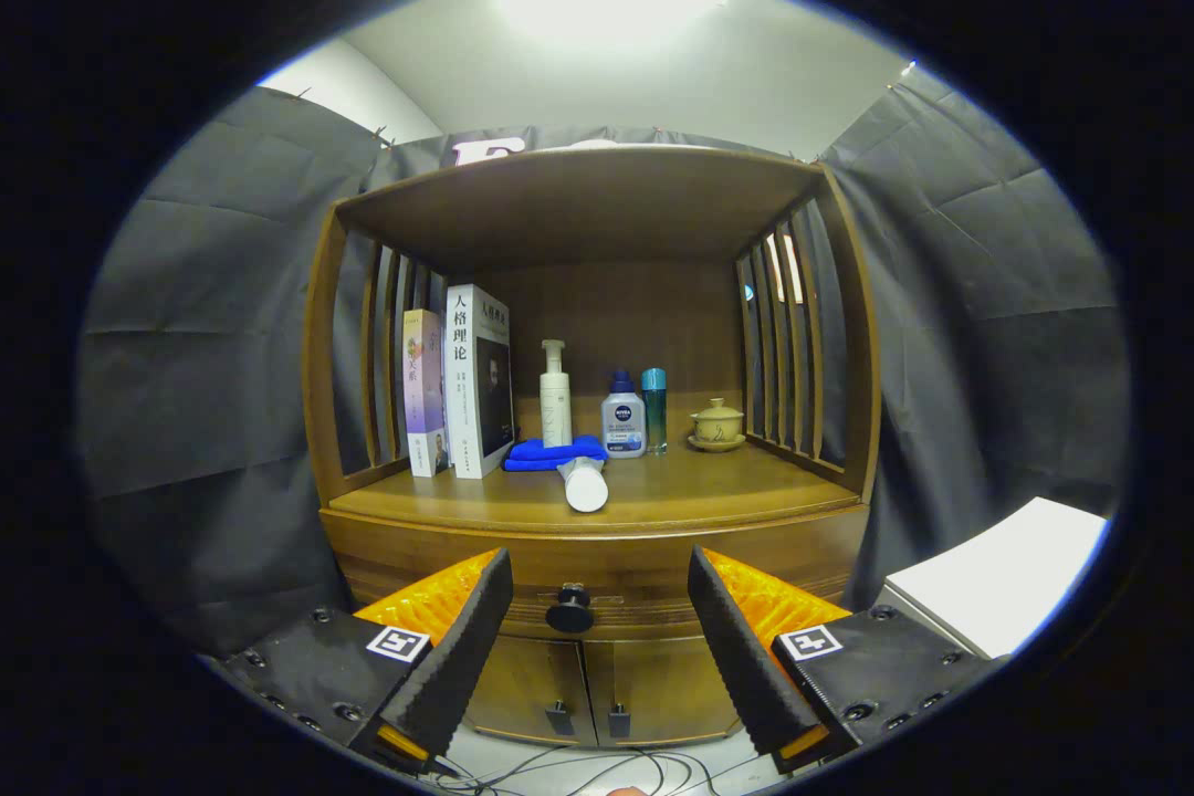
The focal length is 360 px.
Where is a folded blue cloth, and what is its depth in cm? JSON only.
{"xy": [554, 453], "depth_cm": 46.1}
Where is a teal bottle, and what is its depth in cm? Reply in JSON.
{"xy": [655, 408], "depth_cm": 52.2}
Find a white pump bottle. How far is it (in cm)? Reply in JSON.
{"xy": [554, 395], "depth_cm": 51.5}
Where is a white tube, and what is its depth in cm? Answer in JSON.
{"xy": [583, 485], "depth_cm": 30.1}
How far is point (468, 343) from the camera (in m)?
0.405
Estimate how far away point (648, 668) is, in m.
0.274
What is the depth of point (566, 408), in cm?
52.2
